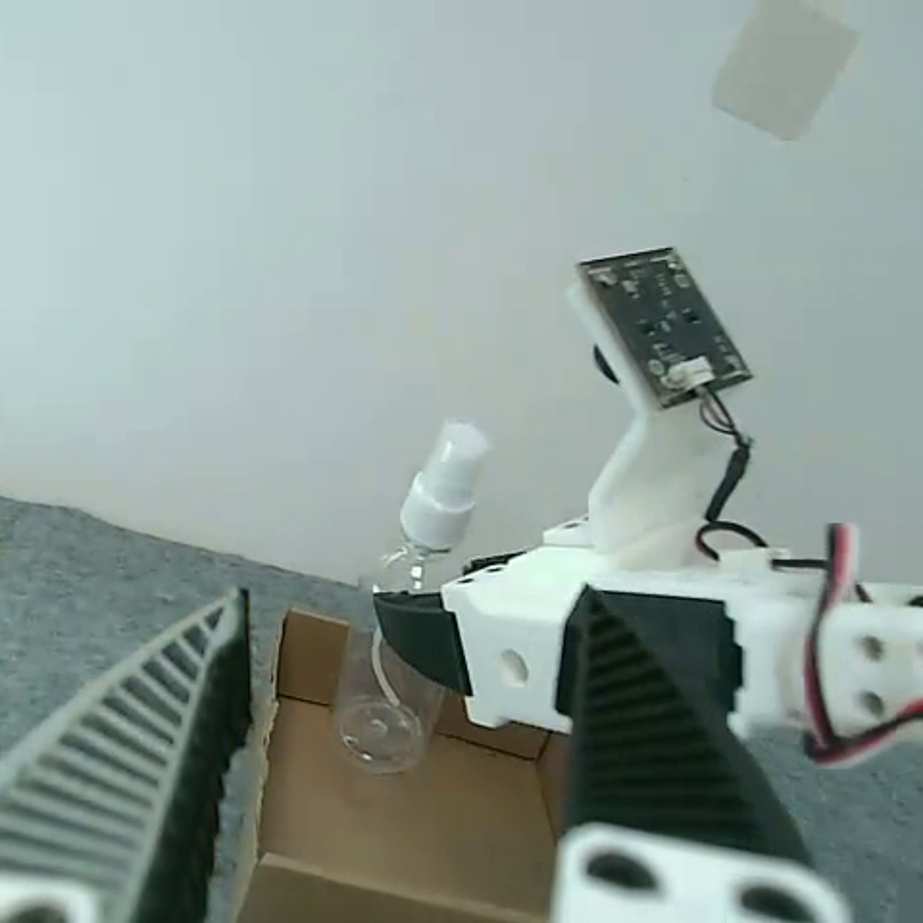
Suppose the photo is turned upside down. Does the bottle near (387, 706) end up nearer the top than the white cap near (439, 504)? yes
If this photo were rotated 180 degrees, which would then sit nearer the top edge, the white cap near (439, 504) or the bottle near (387, 706)? the bottle
